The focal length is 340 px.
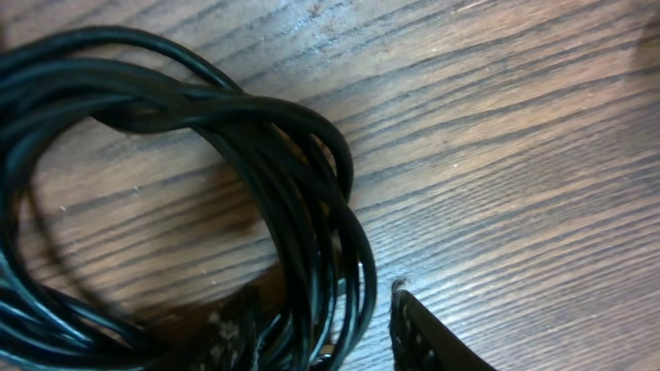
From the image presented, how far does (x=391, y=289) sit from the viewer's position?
0.127 m

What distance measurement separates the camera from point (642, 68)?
0.116 meters

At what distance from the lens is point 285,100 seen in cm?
10.7

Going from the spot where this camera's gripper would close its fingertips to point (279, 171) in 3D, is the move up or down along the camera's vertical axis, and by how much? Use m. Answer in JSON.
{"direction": "up", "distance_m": 0.038}

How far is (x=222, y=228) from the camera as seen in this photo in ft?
0.376

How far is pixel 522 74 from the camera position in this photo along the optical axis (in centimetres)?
11.2

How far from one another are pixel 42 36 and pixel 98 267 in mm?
73

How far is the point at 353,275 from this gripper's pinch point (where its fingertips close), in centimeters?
2.0

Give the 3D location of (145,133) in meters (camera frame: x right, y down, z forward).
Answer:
(-0.055, -0.016, 0.099)

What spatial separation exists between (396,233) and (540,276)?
64 mm

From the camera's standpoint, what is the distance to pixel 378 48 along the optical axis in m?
0.106

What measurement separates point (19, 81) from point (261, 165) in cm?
7.1

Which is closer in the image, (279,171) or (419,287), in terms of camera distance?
(279,171)

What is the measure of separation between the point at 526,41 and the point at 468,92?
25 mm

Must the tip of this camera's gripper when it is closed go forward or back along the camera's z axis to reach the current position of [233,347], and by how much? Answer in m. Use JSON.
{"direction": "back", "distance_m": 0.027}

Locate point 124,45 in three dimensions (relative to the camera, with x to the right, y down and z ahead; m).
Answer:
(-0.062, -0.042, 0.098)

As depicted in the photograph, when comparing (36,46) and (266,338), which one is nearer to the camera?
(36,46)

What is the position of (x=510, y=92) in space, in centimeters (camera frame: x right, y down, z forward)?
(6.1, -3.2, 11.3)

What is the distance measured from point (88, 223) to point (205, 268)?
0.041m

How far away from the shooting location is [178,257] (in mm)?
116

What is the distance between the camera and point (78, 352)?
0.370 ft

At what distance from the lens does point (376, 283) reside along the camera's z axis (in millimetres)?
115

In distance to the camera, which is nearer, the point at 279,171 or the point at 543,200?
the point at 279,171

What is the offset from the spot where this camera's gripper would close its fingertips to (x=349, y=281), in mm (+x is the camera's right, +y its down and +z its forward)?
(7, -1, 19)

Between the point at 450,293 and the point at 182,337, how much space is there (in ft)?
0.337
